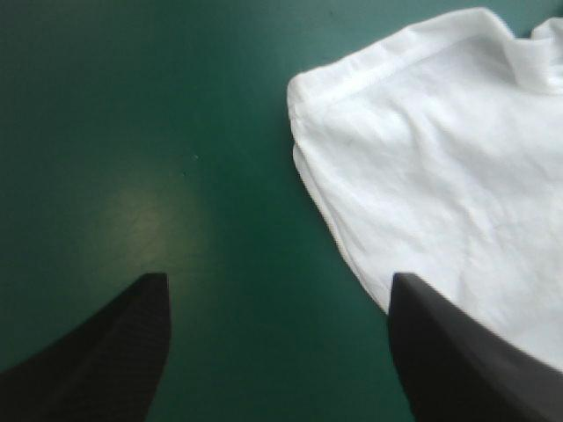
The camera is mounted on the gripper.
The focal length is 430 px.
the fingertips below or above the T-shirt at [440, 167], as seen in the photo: below
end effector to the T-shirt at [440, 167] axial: 4.7 inches
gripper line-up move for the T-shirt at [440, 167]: right by 3.4 inches; up by 0.0 inches
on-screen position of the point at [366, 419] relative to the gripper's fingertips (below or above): below
